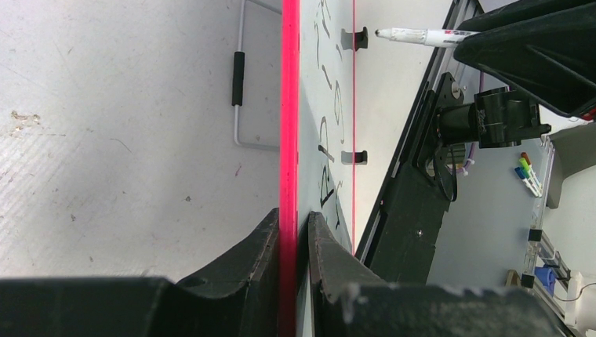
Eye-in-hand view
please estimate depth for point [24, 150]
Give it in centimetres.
Somewhere near 23.8cm.

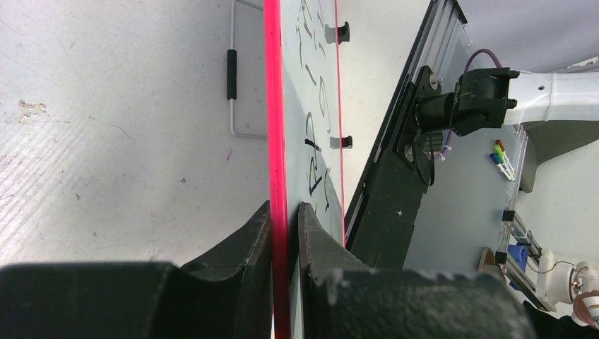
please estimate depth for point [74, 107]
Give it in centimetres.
Somewhere near 24.8cm.

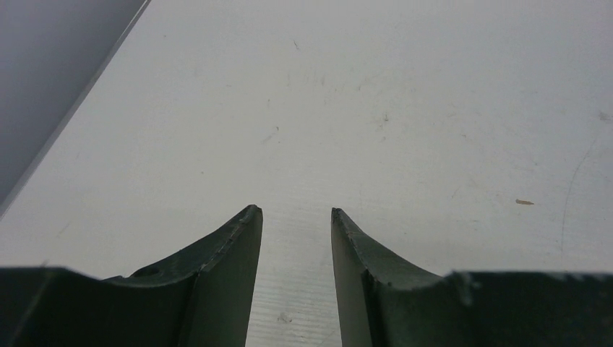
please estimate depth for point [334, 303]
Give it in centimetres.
Somewhere near 20.1cm.

